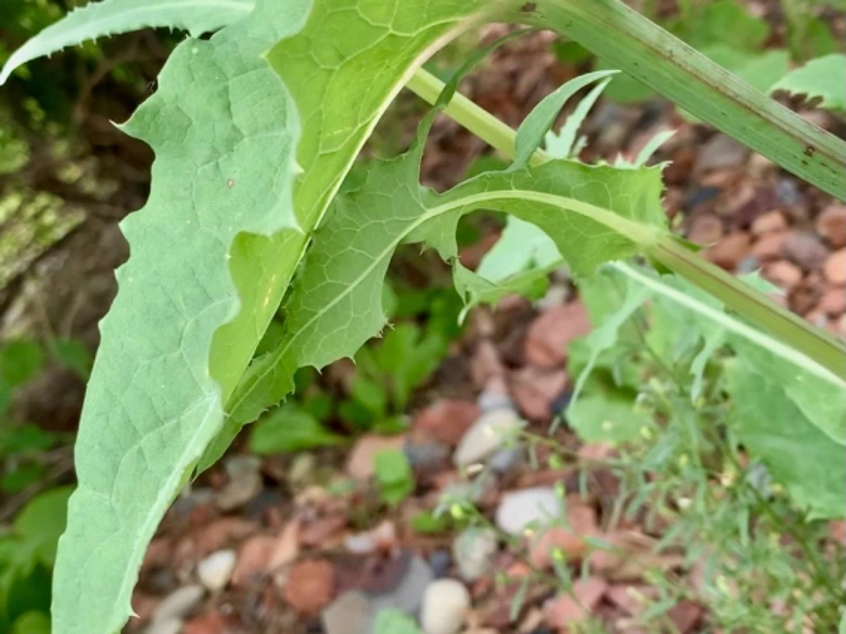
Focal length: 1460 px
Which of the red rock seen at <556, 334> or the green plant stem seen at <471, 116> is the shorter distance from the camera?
green plant stem

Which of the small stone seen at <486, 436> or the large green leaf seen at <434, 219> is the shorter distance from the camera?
large green leaf

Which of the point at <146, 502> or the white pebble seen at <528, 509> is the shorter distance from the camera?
point at <146, 502>

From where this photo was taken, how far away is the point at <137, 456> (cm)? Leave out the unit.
37.7

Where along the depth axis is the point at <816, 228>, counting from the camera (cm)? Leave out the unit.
76.6

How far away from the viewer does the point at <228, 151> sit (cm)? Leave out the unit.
38.9

